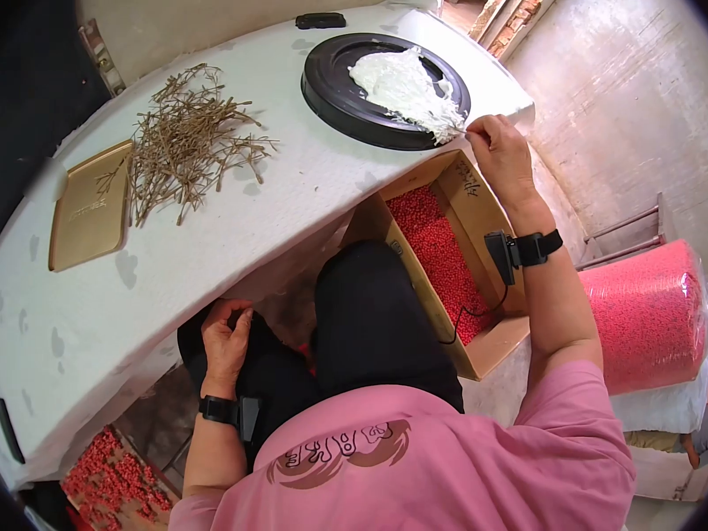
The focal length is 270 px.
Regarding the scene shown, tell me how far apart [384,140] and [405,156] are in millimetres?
39

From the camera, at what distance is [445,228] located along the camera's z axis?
2.367 feet

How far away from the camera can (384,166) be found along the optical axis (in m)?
0.35

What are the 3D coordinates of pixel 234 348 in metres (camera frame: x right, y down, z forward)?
(-0.167, 0.116, 0.343)

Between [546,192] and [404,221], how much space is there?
4.607 feet

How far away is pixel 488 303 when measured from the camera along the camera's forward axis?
675mm

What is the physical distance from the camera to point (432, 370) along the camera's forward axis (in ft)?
1.36

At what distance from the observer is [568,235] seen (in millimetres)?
1344

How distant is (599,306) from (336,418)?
3.430 feet

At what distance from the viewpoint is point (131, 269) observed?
26.0 centimetres

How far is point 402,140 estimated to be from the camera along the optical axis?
1.146 ft

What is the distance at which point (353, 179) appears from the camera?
336mm

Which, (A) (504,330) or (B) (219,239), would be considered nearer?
(B) (219,239)

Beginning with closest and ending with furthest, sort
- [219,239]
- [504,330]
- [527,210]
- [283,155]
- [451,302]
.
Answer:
[527,210] < [219,239] < [283,155] < [504,330] < [451,302]

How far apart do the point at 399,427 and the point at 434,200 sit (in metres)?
0.63

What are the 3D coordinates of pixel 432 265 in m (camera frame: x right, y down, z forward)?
(0.211, 0.000, 0.715)

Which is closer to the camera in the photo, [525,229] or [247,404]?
[525,229]

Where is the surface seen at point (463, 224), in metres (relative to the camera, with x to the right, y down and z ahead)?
(0.281, -0.104, 0.651)

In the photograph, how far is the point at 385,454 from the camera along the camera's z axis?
188mm

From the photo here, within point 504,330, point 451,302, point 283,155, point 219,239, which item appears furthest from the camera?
point 451,302

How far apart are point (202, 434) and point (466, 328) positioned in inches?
26.16

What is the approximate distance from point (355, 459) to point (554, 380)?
0.667ft

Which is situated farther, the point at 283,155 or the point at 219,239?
the point at 283,155
